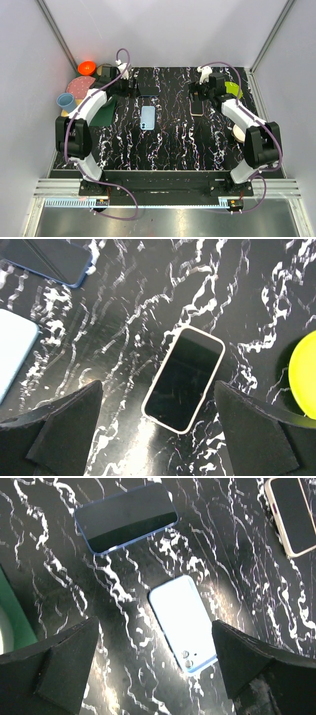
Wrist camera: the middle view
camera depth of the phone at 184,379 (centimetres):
28.6
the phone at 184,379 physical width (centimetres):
7.8
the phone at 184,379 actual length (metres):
0.153
